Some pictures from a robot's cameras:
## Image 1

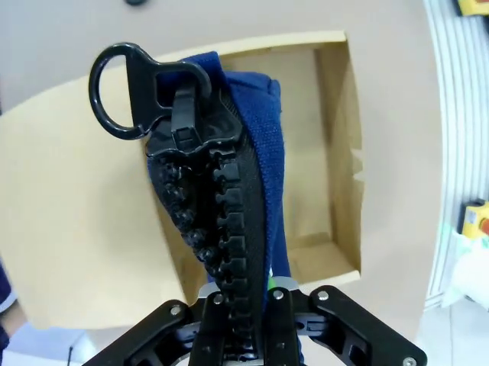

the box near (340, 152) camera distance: 279mm
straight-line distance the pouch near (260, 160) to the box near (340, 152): 212mm
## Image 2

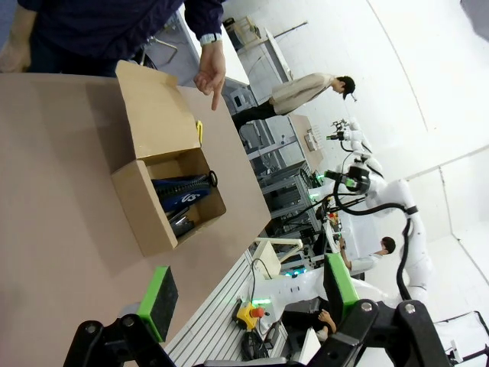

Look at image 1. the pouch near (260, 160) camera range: 91mm
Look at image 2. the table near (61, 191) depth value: 402mm
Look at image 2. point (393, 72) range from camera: 3458mm
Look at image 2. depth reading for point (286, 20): 3866mm
